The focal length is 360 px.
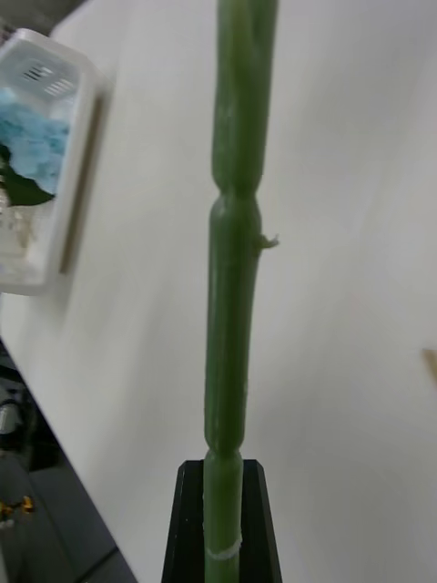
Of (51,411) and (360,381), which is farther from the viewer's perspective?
(51,411)

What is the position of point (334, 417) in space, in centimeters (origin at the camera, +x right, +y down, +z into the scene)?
(7.8, 8.0, 22.9)

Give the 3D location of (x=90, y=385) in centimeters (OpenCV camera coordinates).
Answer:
(-16.9, 12.8, 48.9)

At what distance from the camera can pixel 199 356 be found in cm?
33.0

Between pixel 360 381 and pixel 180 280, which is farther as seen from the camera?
pixel 180 280

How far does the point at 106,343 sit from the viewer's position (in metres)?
0.467

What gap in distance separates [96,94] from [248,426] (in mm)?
571

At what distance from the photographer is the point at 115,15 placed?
0.560 metres

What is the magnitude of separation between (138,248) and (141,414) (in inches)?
7.55

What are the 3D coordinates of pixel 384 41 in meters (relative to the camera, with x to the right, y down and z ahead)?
(0.111, -0.163, 0.230)

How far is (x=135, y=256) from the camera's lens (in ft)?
1.430

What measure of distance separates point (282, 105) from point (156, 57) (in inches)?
9.97

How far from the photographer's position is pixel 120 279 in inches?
18.01

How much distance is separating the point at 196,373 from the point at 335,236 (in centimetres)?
17.5

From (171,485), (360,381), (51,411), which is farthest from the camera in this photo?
(51,411)

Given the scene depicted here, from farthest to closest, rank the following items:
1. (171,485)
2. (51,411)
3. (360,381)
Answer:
(51,411) > (171,485) > (360,381)

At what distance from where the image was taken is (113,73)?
541 millimetres

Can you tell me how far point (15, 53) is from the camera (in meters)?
0.535

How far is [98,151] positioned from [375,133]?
0.445m

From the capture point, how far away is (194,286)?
1.136 ft

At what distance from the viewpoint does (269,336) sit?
27.3 cm

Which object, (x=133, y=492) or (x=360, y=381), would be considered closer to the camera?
(x=360, y=381)

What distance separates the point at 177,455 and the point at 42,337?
0.435 m
